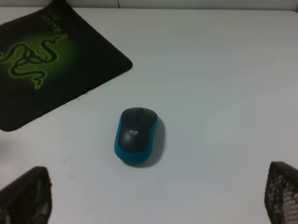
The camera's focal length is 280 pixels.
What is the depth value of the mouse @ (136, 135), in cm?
38.6 cm.
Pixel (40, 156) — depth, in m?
0.412 m.
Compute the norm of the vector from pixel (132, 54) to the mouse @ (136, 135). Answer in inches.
8.7 in.
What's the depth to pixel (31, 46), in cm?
56.1 cm.
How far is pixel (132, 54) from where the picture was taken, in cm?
55.4 cm.
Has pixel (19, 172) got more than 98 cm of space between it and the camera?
No.
